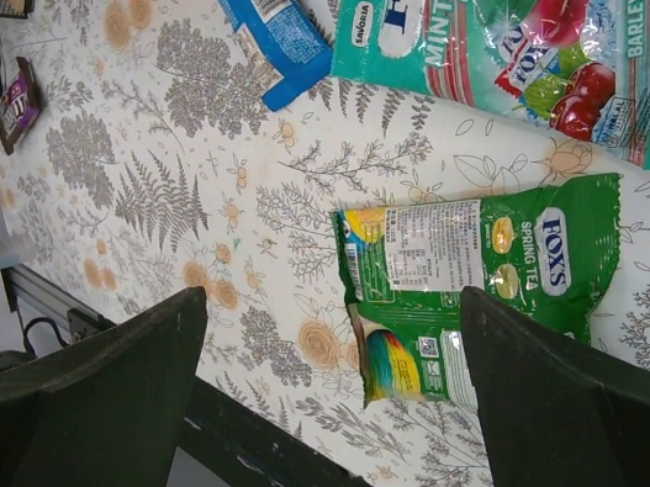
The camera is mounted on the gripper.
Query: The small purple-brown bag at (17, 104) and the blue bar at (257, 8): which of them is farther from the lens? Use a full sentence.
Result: Between the small purple-brown bag at (17, 104) and the blue bar at (257, 8), the object deeper in the scene is the small purple-brown bag.
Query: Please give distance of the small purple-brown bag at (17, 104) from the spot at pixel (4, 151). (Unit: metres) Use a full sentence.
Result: The actual distance between the small purple-brown bag at (17, 104) and the spot at pixel (4, 151) is close to 0.143 metres.
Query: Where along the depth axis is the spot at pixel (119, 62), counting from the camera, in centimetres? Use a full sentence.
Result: From the viewpoint of this photo, the spot at pixel (119, 62) is 43.8 centimetres away.
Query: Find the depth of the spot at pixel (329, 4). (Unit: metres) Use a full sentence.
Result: From the viewpoint of this photo, the spot at pixel (329, 4) is 0.286 metres away.
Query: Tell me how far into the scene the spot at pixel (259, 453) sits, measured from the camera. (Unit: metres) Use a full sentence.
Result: The estimated depth of the spot at pixel (259, 453) from the camera is 0.479 metres.
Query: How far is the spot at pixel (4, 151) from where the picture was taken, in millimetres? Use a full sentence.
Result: The depth of the spot at pixel (4, 151) is 668 millimetres.
